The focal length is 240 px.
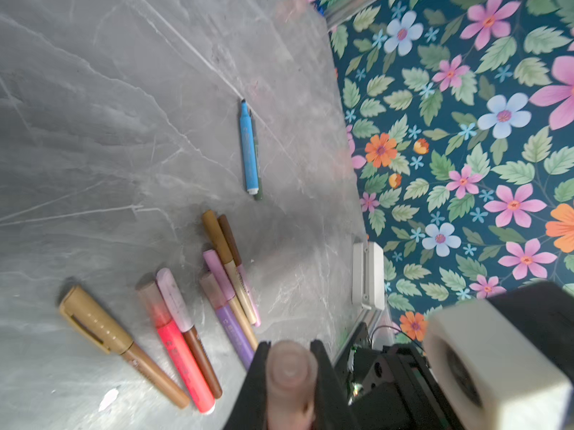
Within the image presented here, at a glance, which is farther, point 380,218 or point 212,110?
point 380,218

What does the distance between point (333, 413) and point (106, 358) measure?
7.92 inches

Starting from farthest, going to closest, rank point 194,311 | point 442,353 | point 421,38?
point 421,38 → point 194,311 → point 442,353

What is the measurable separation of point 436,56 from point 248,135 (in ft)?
1.800

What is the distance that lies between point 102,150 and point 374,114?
0.659m

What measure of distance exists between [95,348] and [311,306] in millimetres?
303

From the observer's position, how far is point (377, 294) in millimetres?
537

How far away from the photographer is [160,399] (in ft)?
0.691

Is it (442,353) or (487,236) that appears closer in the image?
(442,353)

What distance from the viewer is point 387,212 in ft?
2.336

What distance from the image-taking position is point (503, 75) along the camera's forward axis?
20.23 inches

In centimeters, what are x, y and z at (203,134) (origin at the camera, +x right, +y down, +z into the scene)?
(-9.7, -8.8, 28.4)

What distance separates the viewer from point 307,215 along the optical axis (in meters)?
0.444

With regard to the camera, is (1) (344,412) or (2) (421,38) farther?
(2) (421,38)

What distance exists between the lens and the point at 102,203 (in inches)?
7.78

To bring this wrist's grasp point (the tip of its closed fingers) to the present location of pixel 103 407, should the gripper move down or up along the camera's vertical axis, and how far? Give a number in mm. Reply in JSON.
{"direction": "down", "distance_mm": 82}

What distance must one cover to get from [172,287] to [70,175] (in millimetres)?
112

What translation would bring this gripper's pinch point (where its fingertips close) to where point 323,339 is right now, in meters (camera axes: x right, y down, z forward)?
(0.063, 0.158, 0.334)

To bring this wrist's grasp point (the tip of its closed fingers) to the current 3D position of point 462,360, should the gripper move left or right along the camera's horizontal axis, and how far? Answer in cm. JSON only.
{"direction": "right", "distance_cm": 5.4}

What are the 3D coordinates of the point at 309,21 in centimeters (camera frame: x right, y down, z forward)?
(5.4, -42.7, 56.9)

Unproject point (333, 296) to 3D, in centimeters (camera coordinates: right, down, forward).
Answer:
(9.4, 15.5, 48.0)

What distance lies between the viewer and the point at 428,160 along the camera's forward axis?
62.6 centimetres

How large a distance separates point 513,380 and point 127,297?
0.240 meters

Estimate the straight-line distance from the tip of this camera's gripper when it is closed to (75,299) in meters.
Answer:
0.164

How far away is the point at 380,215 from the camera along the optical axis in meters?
0.725

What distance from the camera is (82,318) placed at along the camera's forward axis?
170 millimetres

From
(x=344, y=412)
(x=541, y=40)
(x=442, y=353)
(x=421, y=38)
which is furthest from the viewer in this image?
(x=421, y=38)
